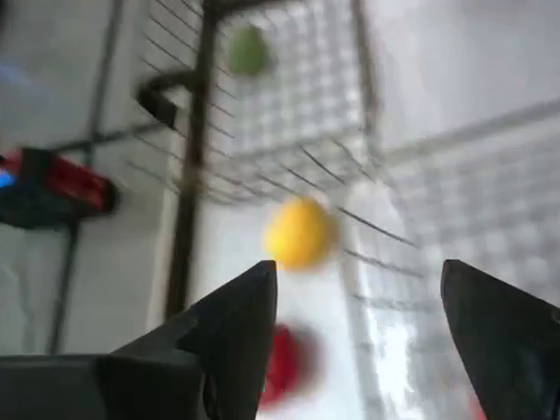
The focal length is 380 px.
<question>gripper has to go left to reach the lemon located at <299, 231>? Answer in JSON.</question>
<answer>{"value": true}</answer>
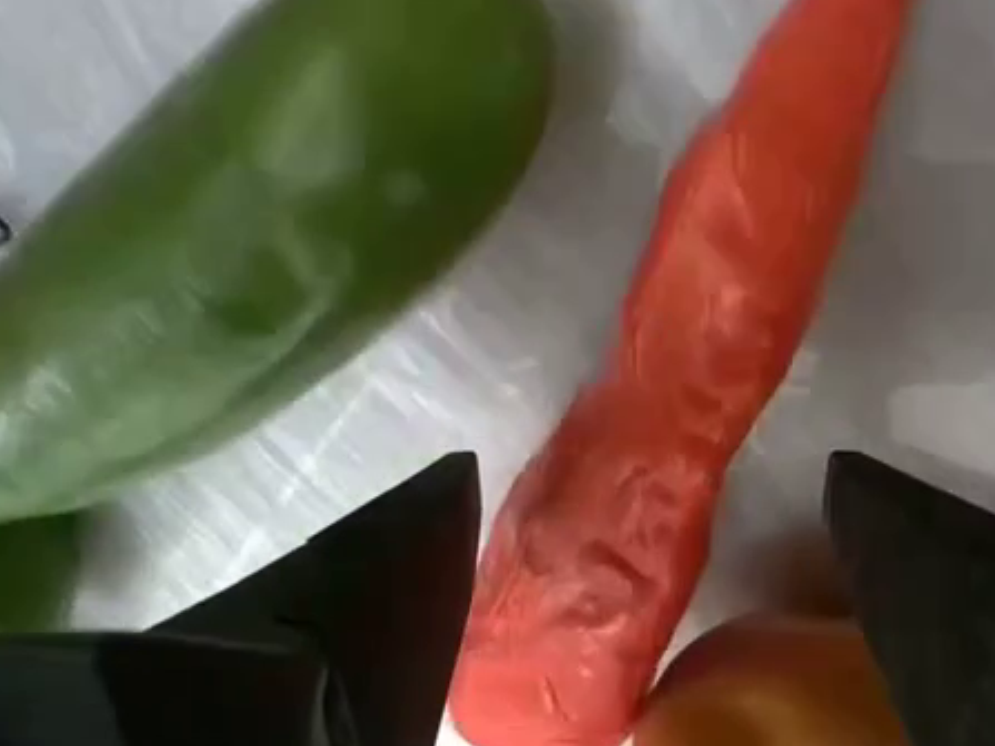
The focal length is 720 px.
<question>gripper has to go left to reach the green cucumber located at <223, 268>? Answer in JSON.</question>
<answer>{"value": true}</answer>
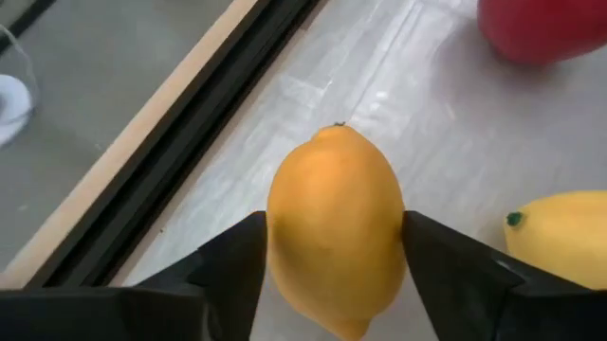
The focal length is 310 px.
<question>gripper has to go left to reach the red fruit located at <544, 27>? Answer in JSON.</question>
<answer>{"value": false}</answer>
